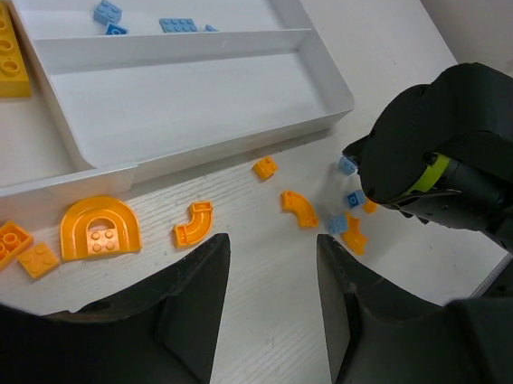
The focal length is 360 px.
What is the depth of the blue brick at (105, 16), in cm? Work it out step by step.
Physical size ~ 1.9 cm
Edges: (101, 24), (113, 4)
Size in pixels = sqrt((113 - 101)**2 + (24 - 4)**2) = 23 px
Distance = focal length * physical size / size in pixels = 360 * 1.9 / 23 = 29.7 cm
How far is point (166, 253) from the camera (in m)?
0.259
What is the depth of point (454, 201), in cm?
16.4
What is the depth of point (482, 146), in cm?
14.0
